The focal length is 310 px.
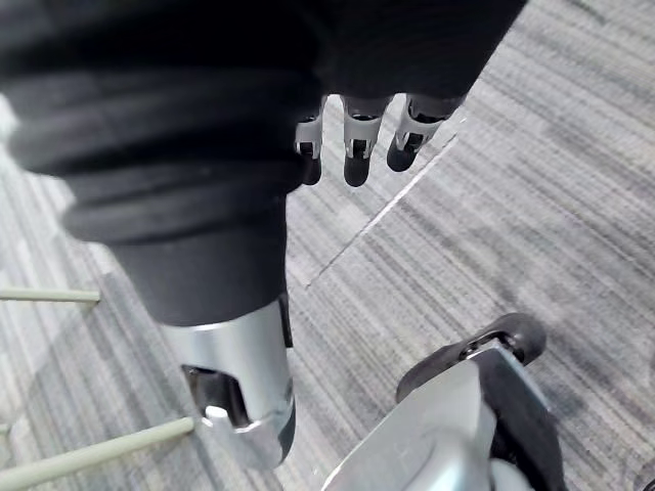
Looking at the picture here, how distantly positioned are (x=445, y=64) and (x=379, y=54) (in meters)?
0.02

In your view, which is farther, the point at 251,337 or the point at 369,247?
the point at 369,247

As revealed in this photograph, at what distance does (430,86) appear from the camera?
0.275 ft

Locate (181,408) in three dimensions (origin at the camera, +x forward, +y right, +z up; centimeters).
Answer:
(53.2, -23.3, -26.1)

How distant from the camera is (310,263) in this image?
1.611ft

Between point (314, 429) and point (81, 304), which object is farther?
point (81, 304)

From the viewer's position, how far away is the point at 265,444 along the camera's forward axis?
0.07m

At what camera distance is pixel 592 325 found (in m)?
0.35

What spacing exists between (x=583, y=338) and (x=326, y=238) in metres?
0.34

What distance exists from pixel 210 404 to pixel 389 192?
0.44m

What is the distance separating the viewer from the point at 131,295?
0.63m

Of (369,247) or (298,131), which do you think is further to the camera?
(369,247)

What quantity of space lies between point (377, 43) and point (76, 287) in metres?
0.85

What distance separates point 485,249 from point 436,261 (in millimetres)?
62

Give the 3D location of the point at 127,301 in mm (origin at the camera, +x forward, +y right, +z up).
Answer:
(630, -385, -92)

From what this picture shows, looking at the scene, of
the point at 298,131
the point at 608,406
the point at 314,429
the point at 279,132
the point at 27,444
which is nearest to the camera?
the point at 279,132

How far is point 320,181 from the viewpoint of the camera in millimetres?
512

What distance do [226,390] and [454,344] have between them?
1.277 ft

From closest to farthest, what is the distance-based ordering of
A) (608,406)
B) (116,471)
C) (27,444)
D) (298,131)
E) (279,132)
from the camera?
(279,132) < (298,131) < (608,406) < (116,471) < (27,444)

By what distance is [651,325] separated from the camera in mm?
328

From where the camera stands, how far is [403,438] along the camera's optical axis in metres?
0.13

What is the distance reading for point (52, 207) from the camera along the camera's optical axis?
2.581ft

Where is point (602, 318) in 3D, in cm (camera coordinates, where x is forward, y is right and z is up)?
(34.6, 32.0, -7.1)
